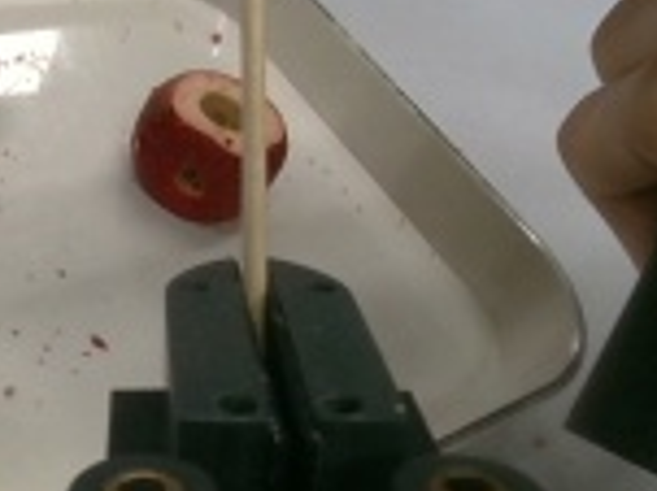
please estimate depth for pixel column 385, row 406
(in m) A rough figure will do. Answer: Looks like 0.08 m.
Guess how far pixel column 576, row 128 is from the lens. (in m) A rough figure will do. Answer: It's about 0.13 m away.
Find the depth of pixel column 324, row 28. (in m) A rough figure will do. Answer: Around 0.24 m.
Pixel column 432, row 245 — depth? (in m) A rough figure will do. Answer: Around 0.22 m.
depth check: pixel column 93, row 332 vs pixel column 654, row 10, which is farther Answer: Pixel column 93, row 332 sits farther back.
How far away from the viewer does pixel column 180, row 175 sit? (in m) A rough figure will do. Answer: Roughly 0.18 m from the viewpoint.
